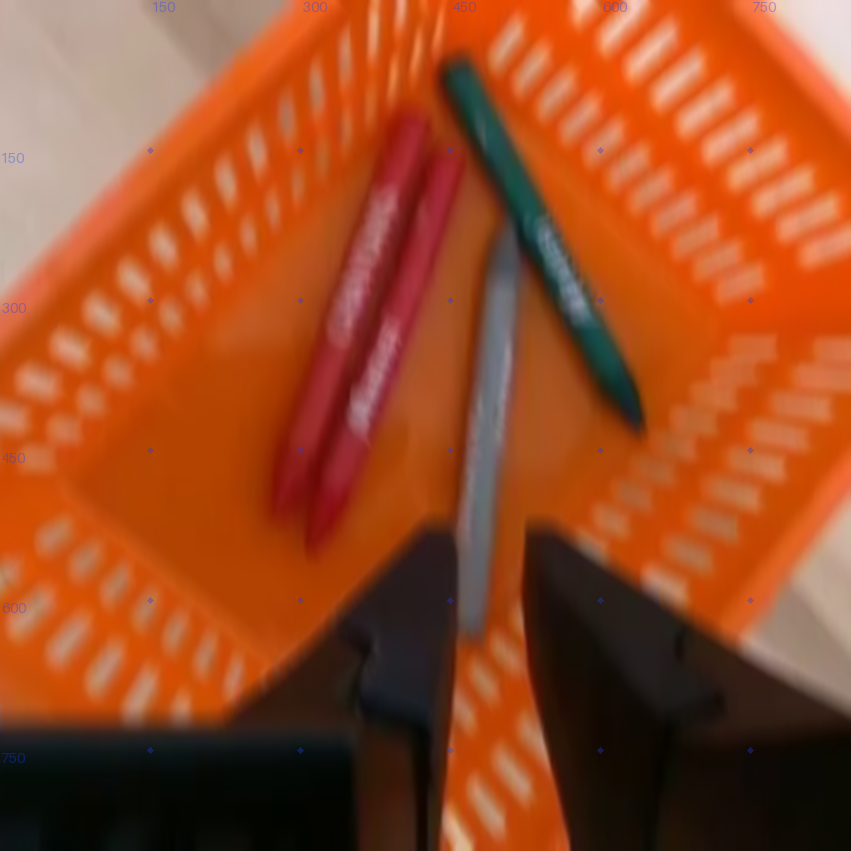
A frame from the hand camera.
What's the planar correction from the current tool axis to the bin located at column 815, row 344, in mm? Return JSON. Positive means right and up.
{"right_mm": 69, "up_mm": 14}

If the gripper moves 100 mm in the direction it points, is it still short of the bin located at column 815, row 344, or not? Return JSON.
{"result": false}

